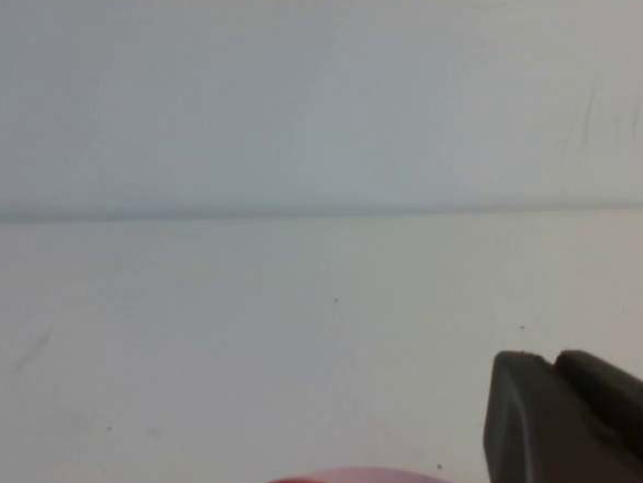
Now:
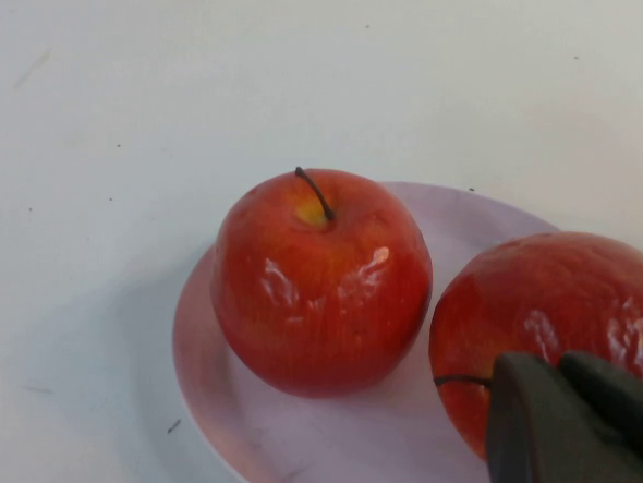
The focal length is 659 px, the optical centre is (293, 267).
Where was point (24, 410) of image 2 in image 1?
out of view
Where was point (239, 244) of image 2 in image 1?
out of view
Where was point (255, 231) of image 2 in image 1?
out of view
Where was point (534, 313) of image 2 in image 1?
out of view
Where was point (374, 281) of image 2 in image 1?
out of view
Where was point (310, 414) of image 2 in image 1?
out of view
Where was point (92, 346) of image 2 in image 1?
out of view
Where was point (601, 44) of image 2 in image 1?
[523, 321]
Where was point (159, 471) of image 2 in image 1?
out of view
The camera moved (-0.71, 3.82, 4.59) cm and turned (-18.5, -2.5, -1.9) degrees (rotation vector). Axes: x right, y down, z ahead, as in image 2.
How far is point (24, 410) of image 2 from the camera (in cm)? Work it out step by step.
Match in image 1: out of view, so can't triangulate
Estimated depth ≈ 24.5 cm
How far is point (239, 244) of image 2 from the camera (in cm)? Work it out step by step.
Match in image 1: out of view, so can't triangulate
Estimated depth ≈ 21.7 cm
